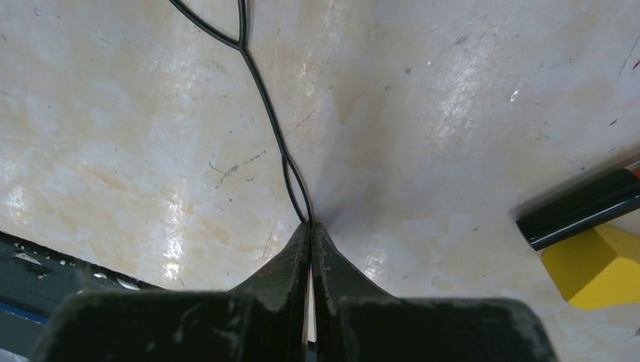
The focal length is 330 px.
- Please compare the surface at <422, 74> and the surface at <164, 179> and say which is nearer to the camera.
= surface at <422, 74>
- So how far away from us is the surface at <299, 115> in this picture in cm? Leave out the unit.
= 12.7
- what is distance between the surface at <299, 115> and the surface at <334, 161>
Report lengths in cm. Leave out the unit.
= 2.4
